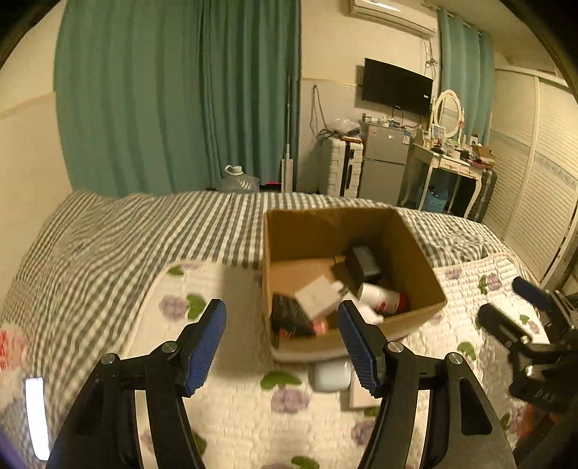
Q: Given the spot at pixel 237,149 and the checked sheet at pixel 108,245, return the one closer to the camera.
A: checked sheet at pixel 108,245
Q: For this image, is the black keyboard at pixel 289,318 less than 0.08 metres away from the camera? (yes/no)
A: No
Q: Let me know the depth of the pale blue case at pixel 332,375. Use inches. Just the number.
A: 9.6
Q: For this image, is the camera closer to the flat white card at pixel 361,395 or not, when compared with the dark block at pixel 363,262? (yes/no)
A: Yes
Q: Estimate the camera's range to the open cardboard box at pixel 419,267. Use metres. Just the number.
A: 0.271
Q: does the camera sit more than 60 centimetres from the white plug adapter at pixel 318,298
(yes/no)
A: No
